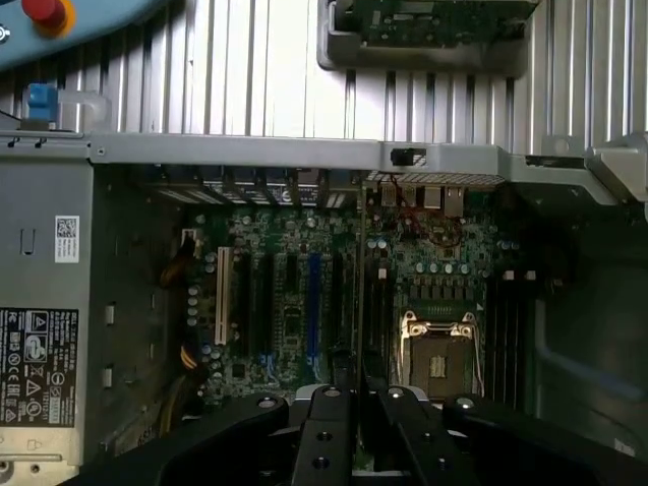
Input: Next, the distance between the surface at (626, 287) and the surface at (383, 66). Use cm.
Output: About 27.7 centimetres.
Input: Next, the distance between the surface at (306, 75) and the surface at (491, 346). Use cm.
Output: About 31.1 centimetres.
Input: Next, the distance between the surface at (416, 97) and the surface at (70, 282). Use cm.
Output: About 33.3 centimetres.
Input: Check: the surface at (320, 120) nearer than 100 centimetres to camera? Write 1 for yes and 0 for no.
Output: 1
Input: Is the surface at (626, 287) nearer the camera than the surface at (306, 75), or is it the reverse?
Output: The surface at (626, 287).
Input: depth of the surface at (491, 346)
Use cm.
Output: About 36.8 centimetres.
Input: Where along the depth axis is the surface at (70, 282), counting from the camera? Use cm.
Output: About 21.5 centimetres.
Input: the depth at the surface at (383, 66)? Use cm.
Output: About 38.9 centimetres.
